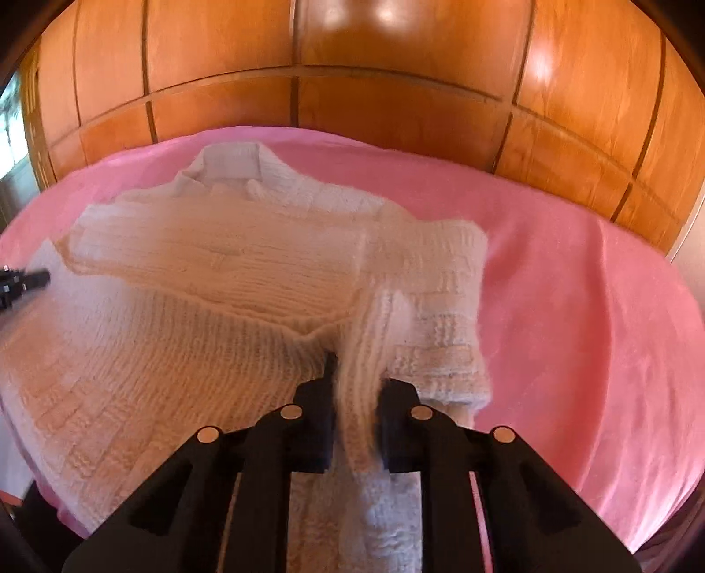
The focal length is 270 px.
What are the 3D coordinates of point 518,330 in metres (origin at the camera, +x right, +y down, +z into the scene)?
(0.123, 0.026, 0.173)

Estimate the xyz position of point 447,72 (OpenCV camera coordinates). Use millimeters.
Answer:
(160, -373, 320)

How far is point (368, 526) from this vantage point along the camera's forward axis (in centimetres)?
7.5

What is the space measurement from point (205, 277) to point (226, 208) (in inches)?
3.45

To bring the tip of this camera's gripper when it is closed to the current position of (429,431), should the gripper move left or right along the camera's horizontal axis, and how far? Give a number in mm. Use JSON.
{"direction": "right", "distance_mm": 21}

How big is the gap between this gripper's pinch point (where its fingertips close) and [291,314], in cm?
4.6

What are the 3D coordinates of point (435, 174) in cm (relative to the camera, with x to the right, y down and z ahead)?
(11.6, -16.9, 34.3)

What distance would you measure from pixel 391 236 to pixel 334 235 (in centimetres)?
4.2

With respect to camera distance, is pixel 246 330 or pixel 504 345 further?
pixel 504 345

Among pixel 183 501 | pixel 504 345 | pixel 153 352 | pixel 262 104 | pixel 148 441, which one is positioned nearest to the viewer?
pixel 183 501

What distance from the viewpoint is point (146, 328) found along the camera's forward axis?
0.443ft

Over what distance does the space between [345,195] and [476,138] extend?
0.347 m

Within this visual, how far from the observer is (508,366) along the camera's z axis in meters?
0.154

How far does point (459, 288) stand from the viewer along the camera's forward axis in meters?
0.153

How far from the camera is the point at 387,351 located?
0.116 meters

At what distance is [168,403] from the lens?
0.366 ft

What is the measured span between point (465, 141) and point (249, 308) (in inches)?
18.72

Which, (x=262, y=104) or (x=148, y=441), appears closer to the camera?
(x=148, y=441)

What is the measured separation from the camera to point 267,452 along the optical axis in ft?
0.201

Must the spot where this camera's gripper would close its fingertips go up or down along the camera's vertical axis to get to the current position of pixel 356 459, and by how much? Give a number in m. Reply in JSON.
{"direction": "down", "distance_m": 0.021}

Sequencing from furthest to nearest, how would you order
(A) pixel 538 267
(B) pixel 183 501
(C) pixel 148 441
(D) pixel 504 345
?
1. (A) pixel 538 267
2. (D) pixel 504 345
3. (C) pixel 148 441
4. (B) pixel 183 501

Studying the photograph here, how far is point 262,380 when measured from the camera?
4.94 inches

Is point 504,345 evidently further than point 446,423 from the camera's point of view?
Yes

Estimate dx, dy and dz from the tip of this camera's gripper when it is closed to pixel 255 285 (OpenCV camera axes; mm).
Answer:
(-61, -42, 33)

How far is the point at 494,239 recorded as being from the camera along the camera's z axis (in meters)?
0.246

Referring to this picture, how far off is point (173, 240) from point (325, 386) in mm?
191

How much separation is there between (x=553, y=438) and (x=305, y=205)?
0.266 meters
